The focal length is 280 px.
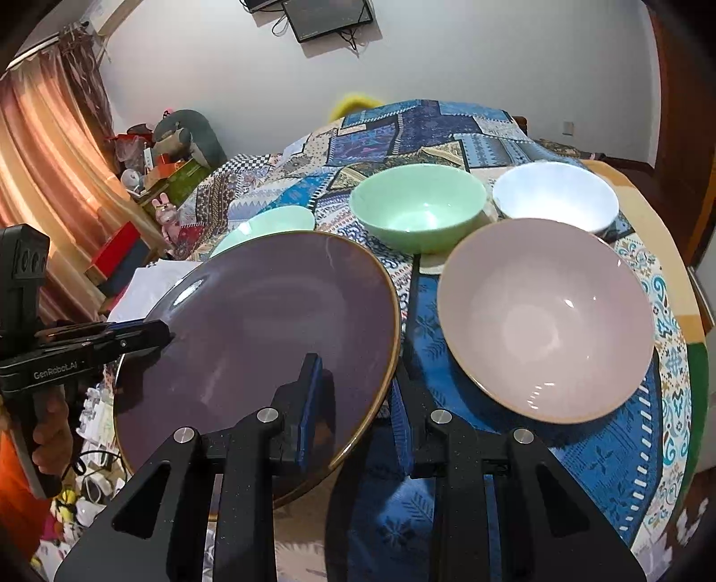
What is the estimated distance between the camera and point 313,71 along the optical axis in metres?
1.110

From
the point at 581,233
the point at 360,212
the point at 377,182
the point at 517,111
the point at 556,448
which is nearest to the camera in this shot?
the point at 556,448

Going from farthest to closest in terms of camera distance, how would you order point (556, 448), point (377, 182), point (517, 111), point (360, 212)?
point (517, 111) > point (377, 182) > point (360, 212) > point (556, 448)

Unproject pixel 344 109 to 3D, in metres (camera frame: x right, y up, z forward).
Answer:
(-0.031, 1.039, 1.278)

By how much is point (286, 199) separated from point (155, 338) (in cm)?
37.9

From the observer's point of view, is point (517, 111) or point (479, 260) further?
point (517, 111)

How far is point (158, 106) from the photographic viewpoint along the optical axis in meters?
1.212

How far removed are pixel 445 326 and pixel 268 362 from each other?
0.100 m

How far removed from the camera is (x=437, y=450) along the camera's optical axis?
6.6 cm

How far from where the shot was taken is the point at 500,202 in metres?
0.239

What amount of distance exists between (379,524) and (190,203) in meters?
1.121

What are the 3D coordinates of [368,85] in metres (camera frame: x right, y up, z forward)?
(0.099, 1.124, 1.150)

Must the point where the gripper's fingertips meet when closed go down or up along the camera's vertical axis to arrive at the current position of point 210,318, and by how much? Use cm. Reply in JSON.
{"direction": "up", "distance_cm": 2.2}

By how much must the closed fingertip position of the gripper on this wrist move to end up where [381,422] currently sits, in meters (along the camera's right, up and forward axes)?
(0.019, -0.042, 0.030)

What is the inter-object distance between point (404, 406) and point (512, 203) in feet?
0.887

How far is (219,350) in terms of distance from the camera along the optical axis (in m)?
0.157

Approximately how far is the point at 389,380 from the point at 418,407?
2.1 cm

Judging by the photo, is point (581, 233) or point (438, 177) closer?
point (581, 233)

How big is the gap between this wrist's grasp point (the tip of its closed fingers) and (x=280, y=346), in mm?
43

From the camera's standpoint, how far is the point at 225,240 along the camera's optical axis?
0.427m

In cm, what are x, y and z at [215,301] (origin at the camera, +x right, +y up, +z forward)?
(-9.6, -0.3, 18.1)

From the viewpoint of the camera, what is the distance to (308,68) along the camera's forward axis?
3.596ft

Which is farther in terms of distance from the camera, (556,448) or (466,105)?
(466,105)

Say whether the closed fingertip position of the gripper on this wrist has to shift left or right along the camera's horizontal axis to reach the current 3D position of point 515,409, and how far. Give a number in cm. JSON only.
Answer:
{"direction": "right", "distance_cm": 7.6}

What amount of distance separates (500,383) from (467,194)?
0.677ft

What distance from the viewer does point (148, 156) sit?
1.250 m

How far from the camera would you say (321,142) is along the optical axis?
739 mm
